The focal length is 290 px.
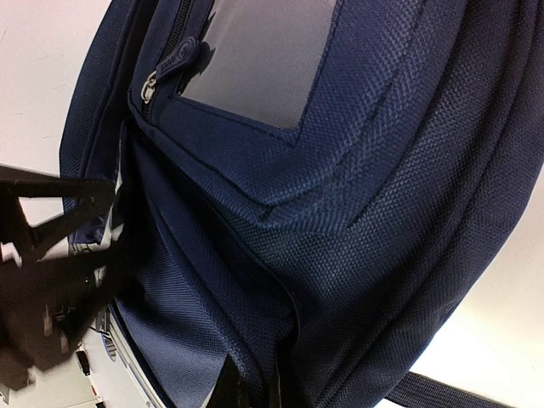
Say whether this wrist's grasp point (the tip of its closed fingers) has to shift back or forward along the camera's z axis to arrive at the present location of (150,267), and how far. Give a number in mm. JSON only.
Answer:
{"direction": "forward", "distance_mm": 44}

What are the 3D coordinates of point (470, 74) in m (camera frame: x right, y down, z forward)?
(0.061, -0.039, 0.067)

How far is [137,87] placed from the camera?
14.9 centimetres

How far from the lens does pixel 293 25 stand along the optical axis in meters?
0.089

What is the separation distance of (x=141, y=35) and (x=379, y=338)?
22.1 centimetres

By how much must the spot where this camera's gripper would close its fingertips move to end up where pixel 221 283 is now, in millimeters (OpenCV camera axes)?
(-17, -25, 0)

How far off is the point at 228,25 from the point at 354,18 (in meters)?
0.062

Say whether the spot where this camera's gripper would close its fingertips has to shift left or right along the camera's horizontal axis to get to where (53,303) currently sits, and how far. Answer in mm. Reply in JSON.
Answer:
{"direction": "left", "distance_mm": 92}

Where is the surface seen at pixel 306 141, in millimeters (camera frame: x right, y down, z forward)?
(12, -18, 81)

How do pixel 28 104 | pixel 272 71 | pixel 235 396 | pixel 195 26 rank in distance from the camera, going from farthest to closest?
pixel 28 104 → pixel 195 26 → pixel 272 71 → pixel 235 396

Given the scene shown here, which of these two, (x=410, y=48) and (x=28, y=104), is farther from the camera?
(x=28, y=104)

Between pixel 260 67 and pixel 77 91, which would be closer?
pixel 260 67

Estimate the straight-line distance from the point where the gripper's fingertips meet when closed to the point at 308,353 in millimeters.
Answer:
13

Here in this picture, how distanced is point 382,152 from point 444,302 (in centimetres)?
6.1

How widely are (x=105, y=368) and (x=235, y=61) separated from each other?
743mm

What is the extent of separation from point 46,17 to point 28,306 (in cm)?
62.8

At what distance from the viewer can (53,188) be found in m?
0.130

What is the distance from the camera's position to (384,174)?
0.077m

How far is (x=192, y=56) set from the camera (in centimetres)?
11.8

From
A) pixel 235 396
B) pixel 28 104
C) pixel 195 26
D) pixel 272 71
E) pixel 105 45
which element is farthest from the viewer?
pixel 28 104

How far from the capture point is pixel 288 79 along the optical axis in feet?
0.298

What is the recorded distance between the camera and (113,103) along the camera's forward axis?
0.589 ft

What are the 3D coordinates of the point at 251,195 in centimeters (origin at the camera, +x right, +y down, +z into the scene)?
(-0.5, -0.3, 9.2)

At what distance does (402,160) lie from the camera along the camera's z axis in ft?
0.251

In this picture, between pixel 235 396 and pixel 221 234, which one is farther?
pixel 221 234

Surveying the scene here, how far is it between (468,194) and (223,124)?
0.287ft

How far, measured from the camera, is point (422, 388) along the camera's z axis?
0.450 ft
